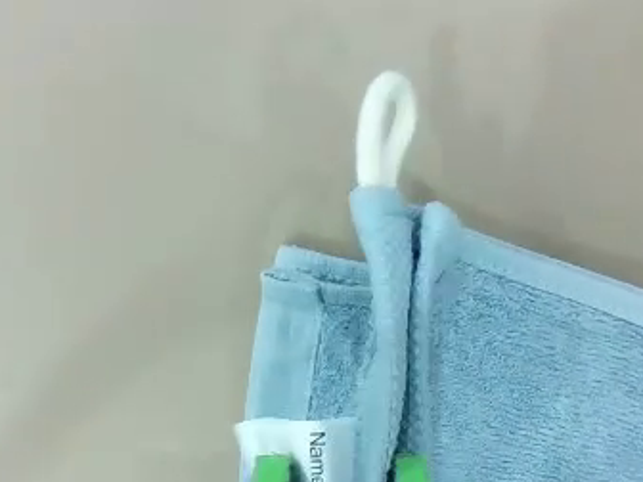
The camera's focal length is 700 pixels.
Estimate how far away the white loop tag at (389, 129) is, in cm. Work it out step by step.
Actual span ≈ 1.5 cm
Edges: (359, 125), (412, 133)
Span in pixels = √((412 - 359)² + (133 - 125)²) = 54 px
Distance from the camera = focal length × actual span / span in pixels = 700 × 1.5 / 54 = 19.4 cm
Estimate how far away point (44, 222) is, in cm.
23.7
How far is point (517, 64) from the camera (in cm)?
18.8
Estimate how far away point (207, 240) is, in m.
0.22
